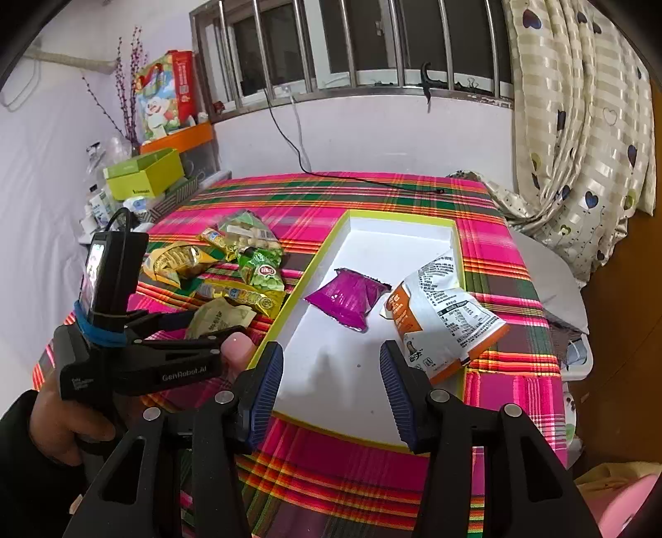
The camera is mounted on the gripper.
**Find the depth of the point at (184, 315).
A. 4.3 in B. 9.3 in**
B

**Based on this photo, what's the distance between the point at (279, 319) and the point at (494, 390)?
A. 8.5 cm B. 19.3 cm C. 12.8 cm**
B

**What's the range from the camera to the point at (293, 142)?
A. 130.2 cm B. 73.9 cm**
B

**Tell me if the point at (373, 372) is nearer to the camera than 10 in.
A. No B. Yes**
B

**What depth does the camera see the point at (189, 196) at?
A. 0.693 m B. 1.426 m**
A

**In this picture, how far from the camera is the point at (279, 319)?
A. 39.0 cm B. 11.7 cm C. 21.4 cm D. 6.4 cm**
C

